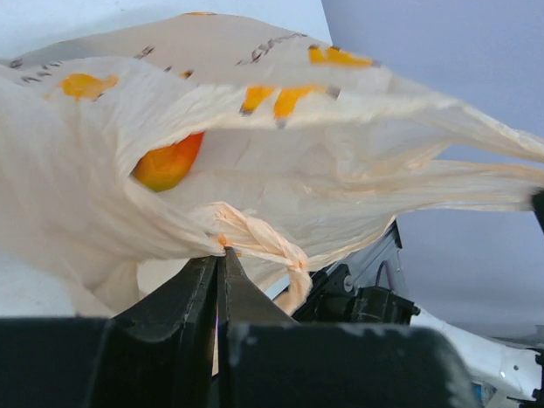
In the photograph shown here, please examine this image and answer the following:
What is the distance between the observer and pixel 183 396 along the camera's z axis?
0.208ft

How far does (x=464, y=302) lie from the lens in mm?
834

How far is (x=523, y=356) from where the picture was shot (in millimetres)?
549

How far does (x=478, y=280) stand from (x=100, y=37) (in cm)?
79.2

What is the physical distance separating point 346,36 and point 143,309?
2.487 ft

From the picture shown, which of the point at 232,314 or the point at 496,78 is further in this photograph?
the point at 496,78

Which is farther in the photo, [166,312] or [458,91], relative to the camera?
[458,91]

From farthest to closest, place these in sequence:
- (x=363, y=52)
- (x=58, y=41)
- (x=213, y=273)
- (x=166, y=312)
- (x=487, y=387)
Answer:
(x=363, y=52) → (x=487, y=387) → (x=58, y=41) → (x=213, y=273) → (x=166, y=312)

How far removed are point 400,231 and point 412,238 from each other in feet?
0.092

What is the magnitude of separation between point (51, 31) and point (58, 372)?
41.9cm

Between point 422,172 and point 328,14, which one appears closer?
point 422,172

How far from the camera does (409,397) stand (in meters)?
0.030

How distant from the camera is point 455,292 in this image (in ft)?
2.742

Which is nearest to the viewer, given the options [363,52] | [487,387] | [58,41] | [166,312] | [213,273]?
[166,312]

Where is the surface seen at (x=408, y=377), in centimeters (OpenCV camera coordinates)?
(1.1, 1.4, 3.1)

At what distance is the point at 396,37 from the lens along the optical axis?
2.262 feet

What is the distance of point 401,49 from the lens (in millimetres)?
695

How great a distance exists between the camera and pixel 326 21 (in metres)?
0.700

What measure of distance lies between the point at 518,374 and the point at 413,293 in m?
0.364

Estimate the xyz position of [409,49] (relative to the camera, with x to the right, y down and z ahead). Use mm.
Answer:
(238, -269, 687)

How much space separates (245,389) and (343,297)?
0.611m

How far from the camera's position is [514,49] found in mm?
608

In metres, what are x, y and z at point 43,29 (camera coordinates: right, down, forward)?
(-0.221, -0.169, 0.342)
